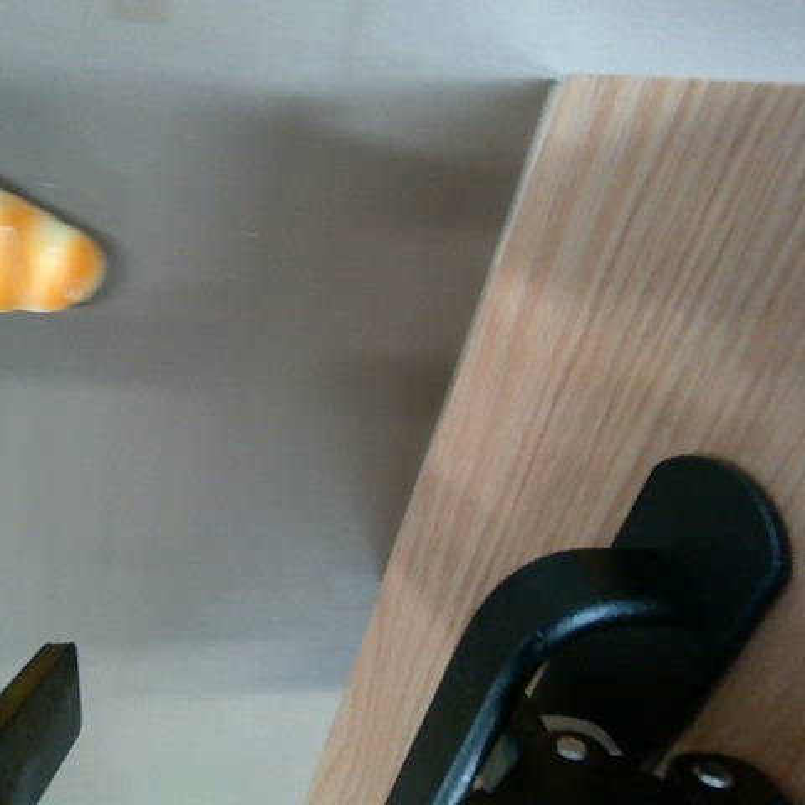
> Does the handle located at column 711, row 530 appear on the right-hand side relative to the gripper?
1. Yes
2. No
1. Yes
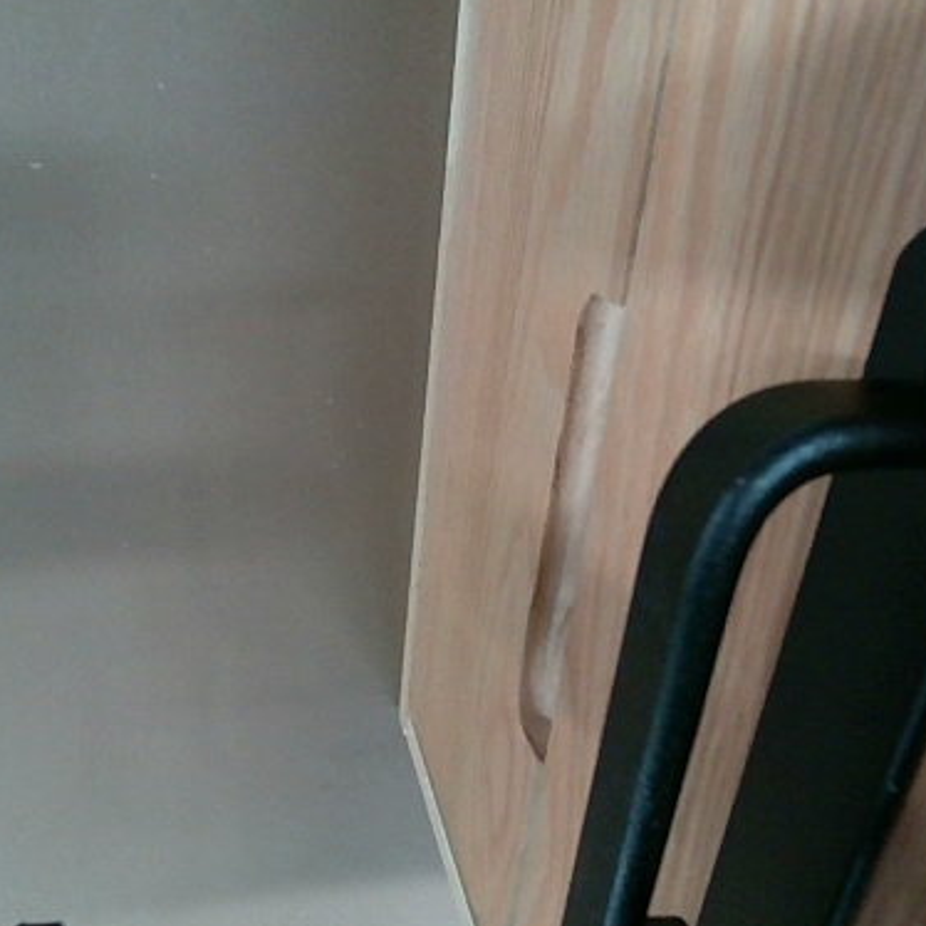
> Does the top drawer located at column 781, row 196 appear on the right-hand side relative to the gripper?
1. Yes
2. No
1. Yes
